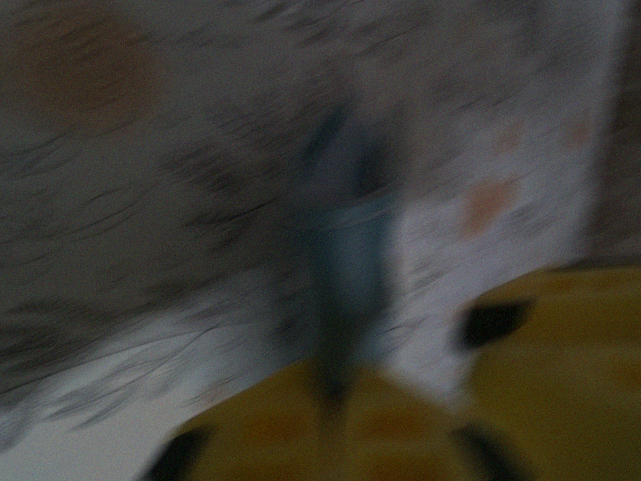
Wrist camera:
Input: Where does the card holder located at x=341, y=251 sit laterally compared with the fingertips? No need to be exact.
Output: 1 millimetre right
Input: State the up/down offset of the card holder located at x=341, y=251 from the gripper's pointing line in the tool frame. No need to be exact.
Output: 43 millimetres up
